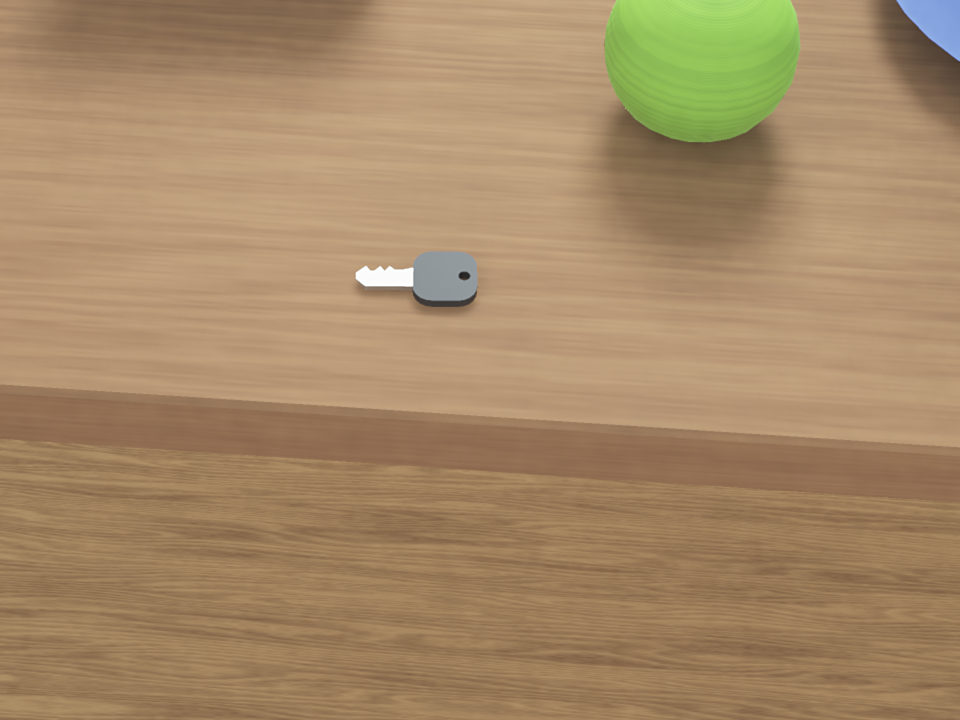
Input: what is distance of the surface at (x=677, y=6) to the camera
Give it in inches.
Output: 19.8 in
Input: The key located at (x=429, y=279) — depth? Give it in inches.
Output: 19.7 in
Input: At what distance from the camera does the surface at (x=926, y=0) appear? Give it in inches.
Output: 22.8 in
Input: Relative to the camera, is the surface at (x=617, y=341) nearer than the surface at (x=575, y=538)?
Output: yes
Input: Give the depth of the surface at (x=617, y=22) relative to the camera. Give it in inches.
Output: 20.4 in
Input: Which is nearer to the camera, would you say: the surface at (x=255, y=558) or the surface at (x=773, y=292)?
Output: the surface at (x=773, y=292)
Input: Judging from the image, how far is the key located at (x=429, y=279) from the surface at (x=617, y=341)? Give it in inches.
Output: 2.6 in
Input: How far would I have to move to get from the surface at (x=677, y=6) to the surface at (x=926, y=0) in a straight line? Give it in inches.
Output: 5.1 in
